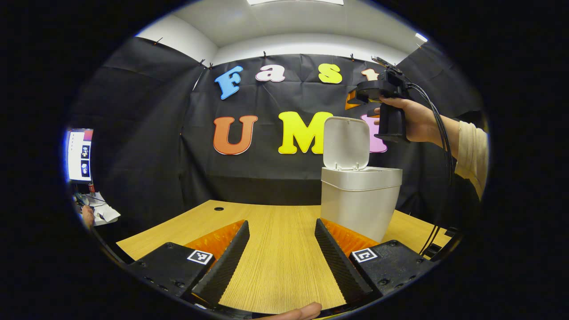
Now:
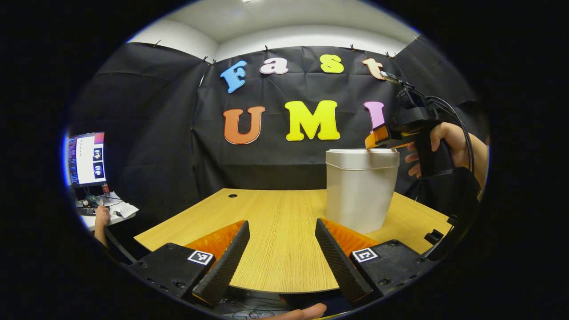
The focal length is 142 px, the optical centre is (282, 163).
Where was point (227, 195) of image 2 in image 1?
[213, 207]
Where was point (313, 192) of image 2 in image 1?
[305, 208]
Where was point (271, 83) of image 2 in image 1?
[266, 91]
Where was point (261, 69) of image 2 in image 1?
[257, 76]
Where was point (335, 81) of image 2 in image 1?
[333, 92]
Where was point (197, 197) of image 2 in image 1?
[182, 207]
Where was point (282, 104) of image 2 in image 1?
[276, 114]
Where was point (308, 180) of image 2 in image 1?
[300, 196]
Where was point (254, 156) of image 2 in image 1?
[244, 168]
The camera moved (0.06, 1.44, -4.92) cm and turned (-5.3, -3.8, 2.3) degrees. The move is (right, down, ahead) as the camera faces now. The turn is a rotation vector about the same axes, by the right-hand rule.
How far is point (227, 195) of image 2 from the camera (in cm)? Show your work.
In image 1: (213, 207)
Lens distortion: too large to triangulate
Depth by eye: about 69.6 cm
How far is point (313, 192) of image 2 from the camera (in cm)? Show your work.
In image 1: (305, 208)
Lens distortion: too large to triangulate
Depth by eye: about 73.7 cm
